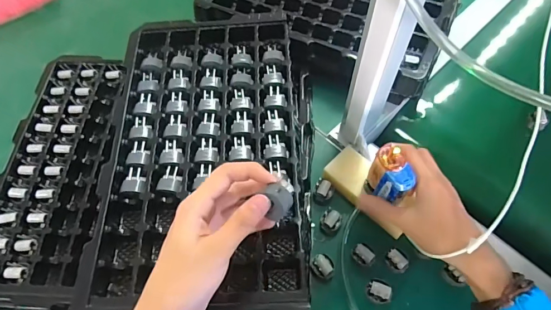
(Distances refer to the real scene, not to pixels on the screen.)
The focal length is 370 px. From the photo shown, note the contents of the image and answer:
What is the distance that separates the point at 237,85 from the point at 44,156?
0.28 m

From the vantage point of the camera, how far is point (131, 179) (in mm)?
385

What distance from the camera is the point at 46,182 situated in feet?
1.58

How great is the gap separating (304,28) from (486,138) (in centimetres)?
30.0

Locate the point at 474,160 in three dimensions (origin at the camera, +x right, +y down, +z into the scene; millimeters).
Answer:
(284, 8, 528)

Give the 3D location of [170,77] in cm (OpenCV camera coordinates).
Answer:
(-12.5, -9.2, 44.2)

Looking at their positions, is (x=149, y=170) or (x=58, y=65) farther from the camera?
(x=58, y=65)

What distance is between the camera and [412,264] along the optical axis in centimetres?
43.0

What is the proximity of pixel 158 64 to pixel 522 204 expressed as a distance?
55.2 cm

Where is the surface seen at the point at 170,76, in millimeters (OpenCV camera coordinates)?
(-125, -94, 443)

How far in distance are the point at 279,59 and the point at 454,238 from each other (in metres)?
0.28

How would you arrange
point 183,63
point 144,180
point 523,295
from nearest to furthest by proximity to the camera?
point 523,295
point 144,180
point 183,63

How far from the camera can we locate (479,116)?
51.6 cm

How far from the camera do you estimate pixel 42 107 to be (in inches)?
20.78

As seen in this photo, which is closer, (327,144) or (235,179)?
(235,179)

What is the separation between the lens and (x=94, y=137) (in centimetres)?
51.1

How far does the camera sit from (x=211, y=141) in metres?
0.40

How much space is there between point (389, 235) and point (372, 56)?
218 millimetres

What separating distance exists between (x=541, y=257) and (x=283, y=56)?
1.526 feet

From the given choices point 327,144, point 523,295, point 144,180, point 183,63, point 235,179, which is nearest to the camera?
point 235,179

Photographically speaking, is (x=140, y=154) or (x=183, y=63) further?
(x=183, y=63)

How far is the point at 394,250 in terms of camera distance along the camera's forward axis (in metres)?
0.43

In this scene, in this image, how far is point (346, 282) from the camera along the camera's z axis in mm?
425
